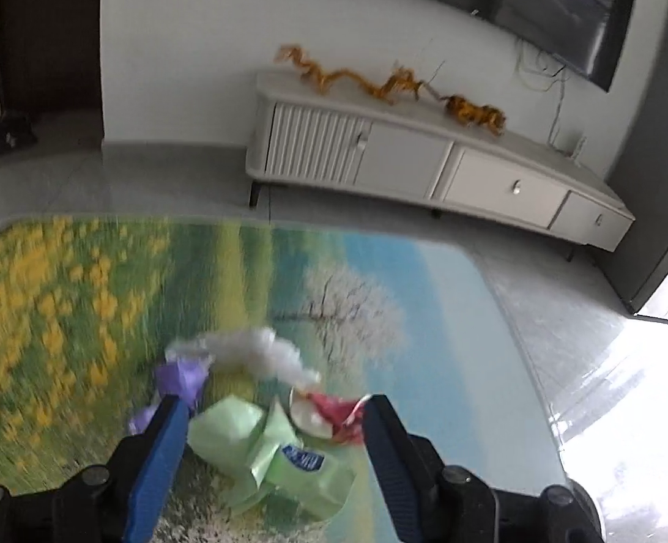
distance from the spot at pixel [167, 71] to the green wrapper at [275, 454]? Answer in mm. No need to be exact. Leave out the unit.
1356
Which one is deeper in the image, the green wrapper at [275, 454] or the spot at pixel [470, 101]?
spot at pixel [470, 101]
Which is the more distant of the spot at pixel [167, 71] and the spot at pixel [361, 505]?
spot at pixel [167, 71]
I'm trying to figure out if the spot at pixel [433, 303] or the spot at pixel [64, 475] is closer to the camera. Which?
spot at pixel [64, 475]
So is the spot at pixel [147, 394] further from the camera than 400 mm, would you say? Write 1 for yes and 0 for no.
0
